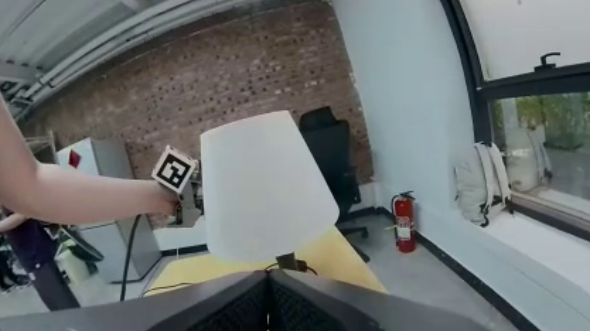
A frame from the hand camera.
Quick check: width of the shade at [268, 197]? Roughly is fine.
Answer:
6 inches
From where this photo was taken, how far away is the shade at [268, 197]? Roughly is fine.
Answer:
10 inches
